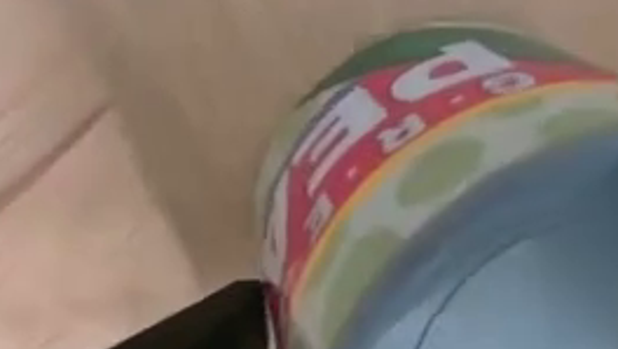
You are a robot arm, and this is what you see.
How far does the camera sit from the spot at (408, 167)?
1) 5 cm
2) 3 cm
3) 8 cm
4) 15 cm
3
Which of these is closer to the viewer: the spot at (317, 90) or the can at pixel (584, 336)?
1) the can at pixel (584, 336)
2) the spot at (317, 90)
1
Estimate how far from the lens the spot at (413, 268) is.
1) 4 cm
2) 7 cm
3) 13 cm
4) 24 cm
2
